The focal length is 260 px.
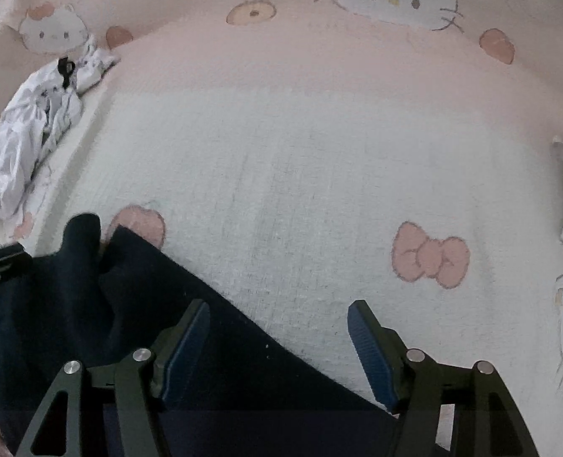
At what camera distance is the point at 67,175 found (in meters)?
0.218

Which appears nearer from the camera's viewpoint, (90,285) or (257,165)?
(90,285)

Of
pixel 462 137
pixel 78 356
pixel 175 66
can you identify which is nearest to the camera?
pixel 78 356

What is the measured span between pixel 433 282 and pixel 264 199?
0.392ft

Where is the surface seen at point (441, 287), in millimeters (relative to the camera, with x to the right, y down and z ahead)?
(98, 35, 134)

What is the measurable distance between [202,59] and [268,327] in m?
0.295

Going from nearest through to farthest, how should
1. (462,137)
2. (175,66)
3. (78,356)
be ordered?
(78,356)
(462,137)
(175,66)

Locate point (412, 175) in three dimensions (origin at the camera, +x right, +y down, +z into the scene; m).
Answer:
(0.091, -0.038, 0.164)

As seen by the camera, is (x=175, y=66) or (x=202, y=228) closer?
(x=202, y=228)

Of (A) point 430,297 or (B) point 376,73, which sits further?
(B) point 376,73

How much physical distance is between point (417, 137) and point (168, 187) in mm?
197

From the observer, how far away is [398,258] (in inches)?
5.67

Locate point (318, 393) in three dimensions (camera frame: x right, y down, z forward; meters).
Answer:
(0.019, 0.083, 0.112)

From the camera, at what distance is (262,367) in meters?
0.120

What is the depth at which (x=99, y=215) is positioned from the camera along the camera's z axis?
0.186 meters

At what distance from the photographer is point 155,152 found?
202 millimetres

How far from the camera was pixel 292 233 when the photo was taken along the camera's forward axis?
15.8 centimetres

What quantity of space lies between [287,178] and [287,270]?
0.063 meters

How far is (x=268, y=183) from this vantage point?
6.83 inches

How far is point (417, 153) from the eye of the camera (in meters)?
0.170

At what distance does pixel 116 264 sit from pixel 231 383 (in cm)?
10.4

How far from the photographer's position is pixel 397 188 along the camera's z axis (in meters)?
0.161

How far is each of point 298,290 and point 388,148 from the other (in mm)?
120
